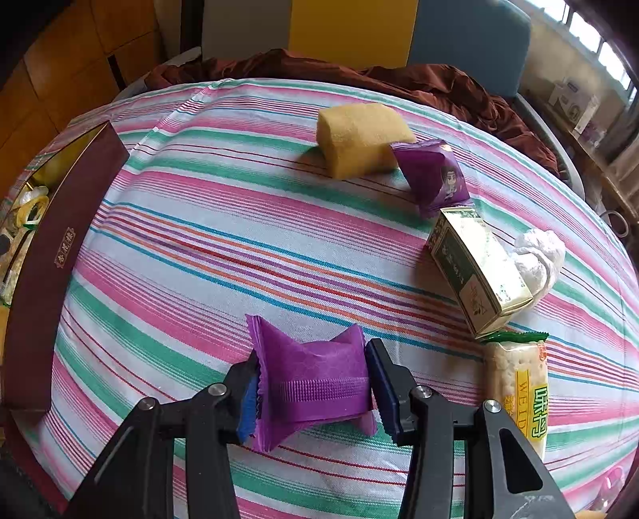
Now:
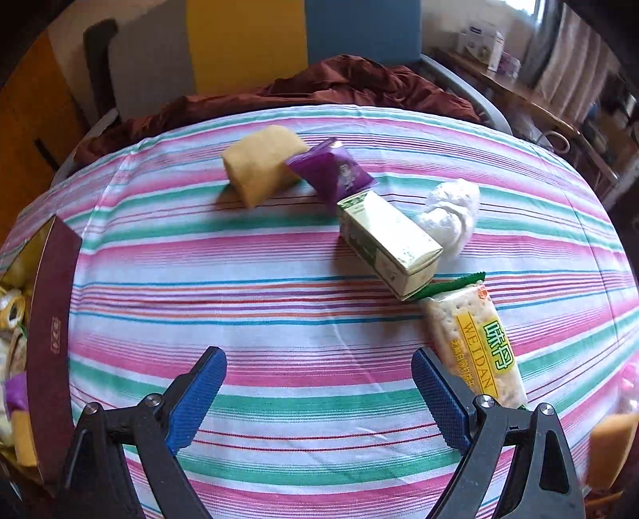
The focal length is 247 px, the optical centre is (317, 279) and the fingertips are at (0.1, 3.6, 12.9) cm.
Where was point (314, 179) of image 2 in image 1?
[415, 175]
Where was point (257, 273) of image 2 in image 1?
[327, 255]
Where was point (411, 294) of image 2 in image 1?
[486, 334]
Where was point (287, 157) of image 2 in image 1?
[393, 141]
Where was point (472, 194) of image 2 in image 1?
[560, 250]
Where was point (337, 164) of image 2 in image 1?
[446, 168]
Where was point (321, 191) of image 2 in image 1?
[417, 191]
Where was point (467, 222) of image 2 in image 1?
[551, 278]
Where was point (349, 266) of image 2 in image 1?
[429, 281]
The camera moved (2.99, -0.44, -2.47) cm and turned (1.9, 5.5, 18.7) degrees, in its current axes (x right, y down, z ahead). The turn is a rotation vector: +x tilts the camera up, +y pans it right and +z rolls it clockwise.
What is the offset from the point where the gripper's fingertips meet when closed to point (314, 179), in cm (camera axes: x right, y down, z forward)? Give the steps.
Same point in image 1: (415, 175)
Lens distortion: too large to triangulate
Depth by eye ≈ 18.2 cm
Right of the camera ≈ -0.2 cm
Down from the camera ≈ -7.8 cm
From the fingertips = (right, down, depth) - fingertips = (-0.2, -7.8, 18.2) - (0.1, 3.6, 12.9) = (-0.3, -11.4, 5.3) cm
Between the fingers? no
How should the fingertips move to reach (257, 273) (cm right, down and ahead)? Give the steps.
Same point in image 1: (327, 255)
Lens distortion: small
Without the rotation = (327, 255) rotated by (-1.9, -5.5, -18.7) degrees = (297, 265)
Shift in x = 297 - 257 = 40 px
Pixels from centre = 297 - 317 = -20 px
Depth = (focal length · move right - pixels from centre · move ahead) / shift = (247 · 2.99 - (-20) · (-2.47)) / 40 = (738.53 - 49.4) / 40 = 689.13 / 40 = 17.2 cm
Right of the camera = (x - centre x) · depth / focal length = (257 - 317) · 17.2 / 247 = -4.2 cm
Down from the camera = (y - centre y) · depth / focal length = (273 - 279) · 17.2 / 247 = -0.4 cm
From the fingertips = (right, down, depth) - fingertips = (-4.2, -0.4, 17.2) - (0.1, 3.6, 12.9) = (-4.3, -4.0, 4.3) cm
Between the fingers? no
